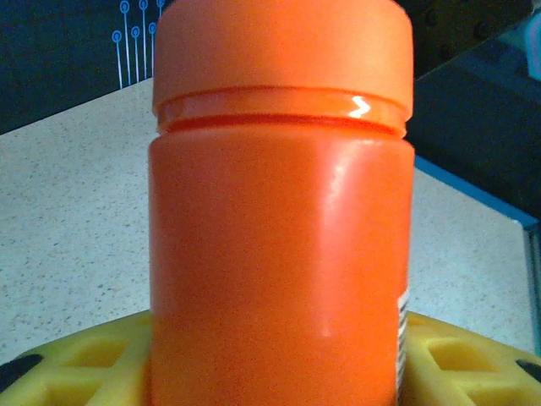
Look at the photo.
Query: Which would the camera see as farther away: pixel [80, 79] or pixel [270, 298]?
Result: Pixel [80, 79]
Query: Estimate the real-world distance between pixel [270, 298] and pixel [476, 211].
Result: 63.5 cm
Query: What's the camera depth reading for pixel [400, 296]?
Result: 5.7 cm
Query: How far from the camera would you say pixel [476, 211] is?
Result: 57.1 cm
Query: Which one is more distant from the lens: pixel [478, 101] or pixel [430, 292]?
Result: Pixel [478, 101]
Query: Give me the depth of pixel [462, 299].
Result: 42.4 cm
